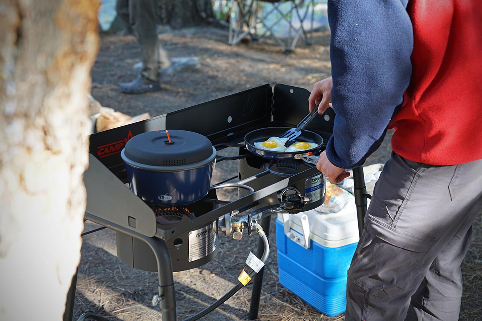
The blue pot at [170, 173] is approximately 0.22 metres in width.
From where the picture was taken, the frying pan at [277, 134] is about 2.48 metres away.
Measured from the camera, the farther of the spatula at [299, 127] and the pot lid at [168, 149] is the spatula.
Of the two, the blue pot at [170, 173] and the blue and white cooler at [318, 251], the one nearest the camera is the blue pot.
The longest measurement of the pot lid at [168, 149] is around 0.23 metres.
